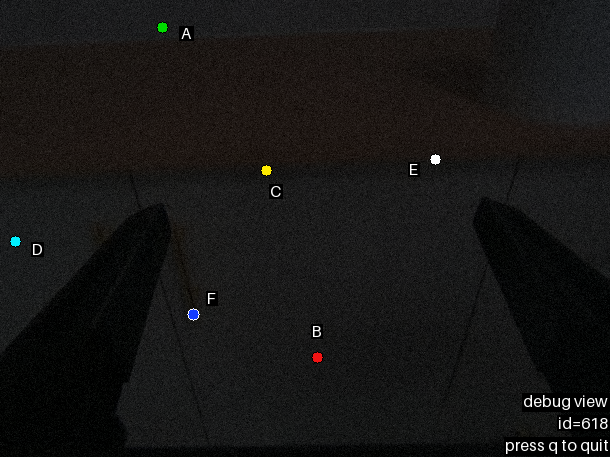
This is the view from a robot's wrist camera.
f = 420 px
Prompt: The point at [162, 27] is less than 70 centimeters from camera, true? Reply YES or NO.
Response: NO

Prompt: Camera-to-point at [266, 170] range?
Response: I'd estimate 40.7 centimeters.

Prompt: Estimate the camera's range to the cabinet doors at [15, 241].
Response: That's 45.5 centimeters.

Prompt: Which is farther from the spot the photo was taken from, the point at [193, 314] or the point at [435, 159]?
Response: It's the point at [193, 314].

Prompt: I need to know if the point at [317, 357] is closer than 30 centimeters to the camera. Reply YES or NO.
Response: NO

